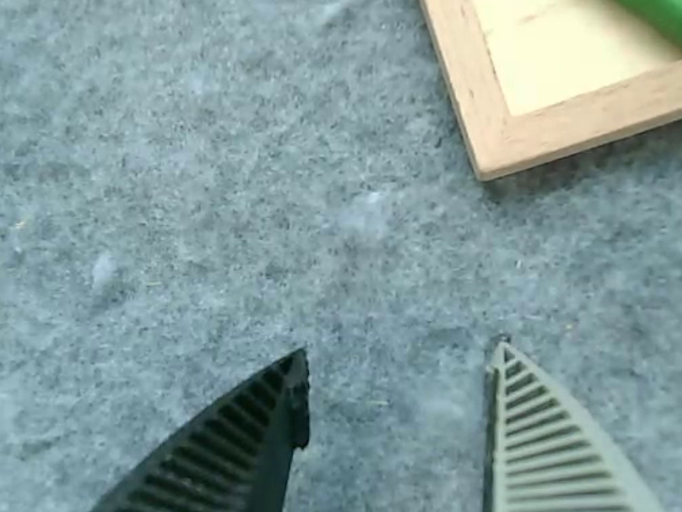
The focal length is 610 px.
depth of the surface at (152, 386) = 5.6 inches
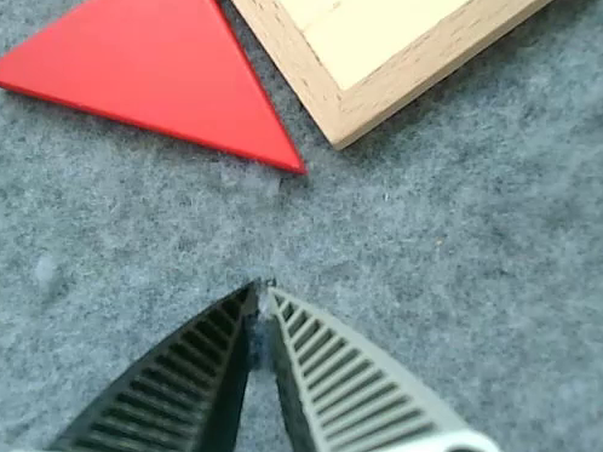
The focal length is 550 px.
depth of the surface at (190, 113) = 5.4 inches
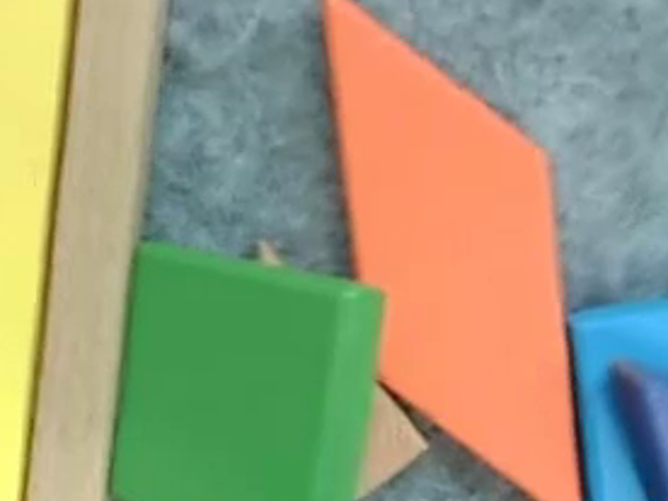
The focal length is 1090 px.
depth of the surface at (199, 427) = 5.4 inches
